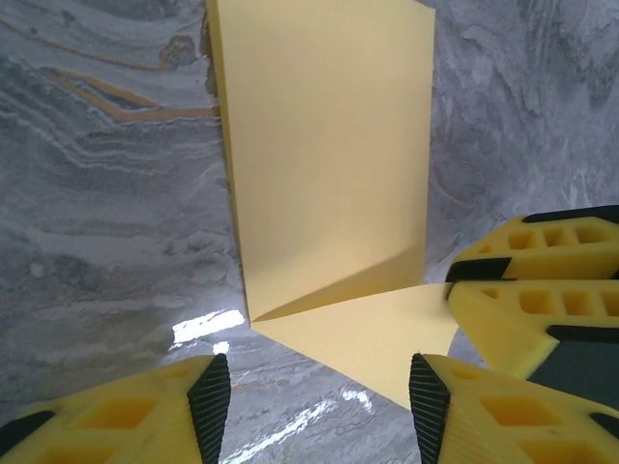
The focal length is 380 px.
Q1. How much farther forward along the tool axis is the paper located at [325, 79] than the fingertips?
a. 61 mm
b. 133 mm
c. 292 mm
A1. a

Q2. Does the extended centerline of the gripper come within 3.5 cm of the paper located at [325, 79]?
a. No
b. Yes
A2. a

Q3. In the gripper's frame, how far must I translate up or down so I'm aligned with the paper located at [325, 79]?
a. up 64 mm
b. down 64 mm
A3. a

